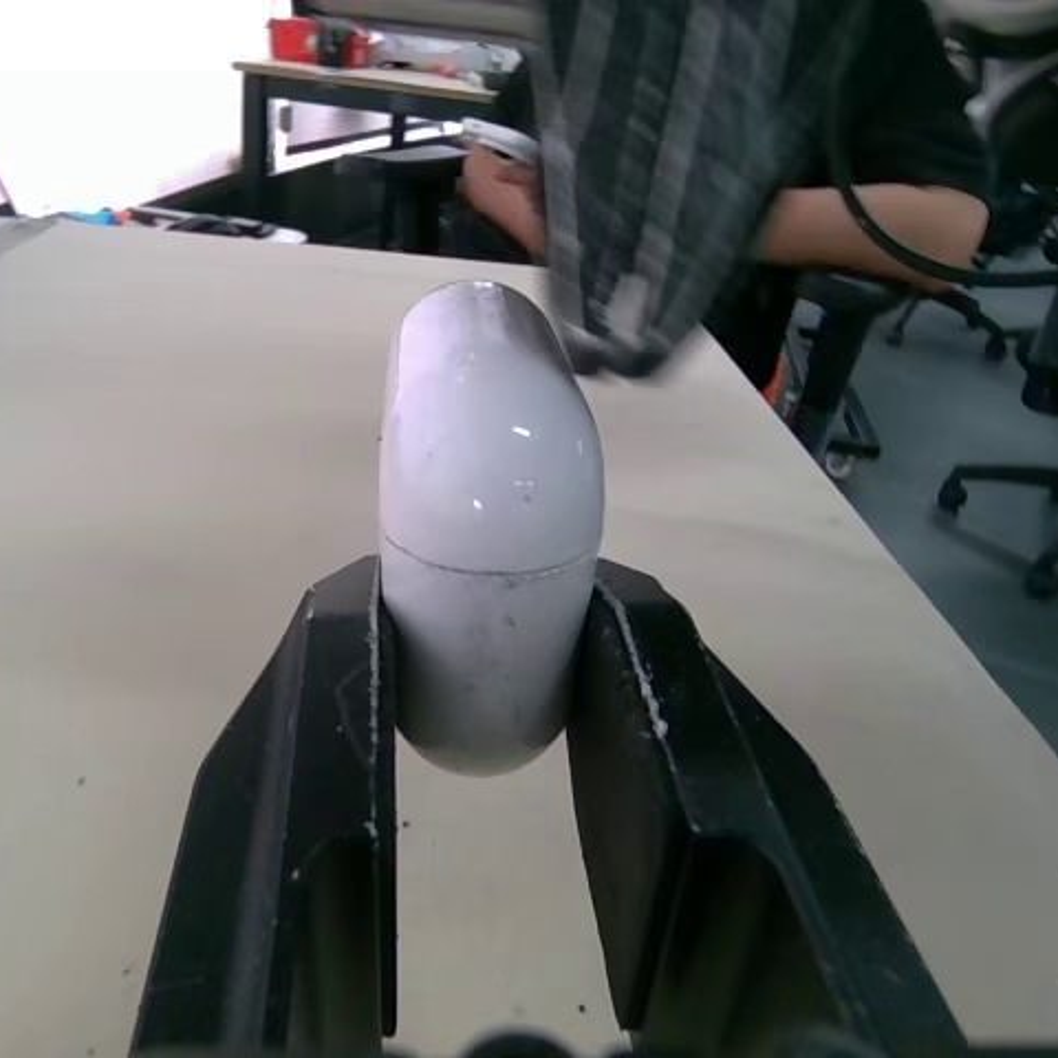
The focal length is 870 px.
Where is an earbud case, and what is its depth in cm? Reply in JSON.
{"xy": [488, 508], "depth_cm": 7.1}
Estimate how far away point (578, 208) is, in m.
0.072
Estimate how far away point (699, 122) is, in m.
0.071
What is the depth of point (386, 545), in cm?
7.7
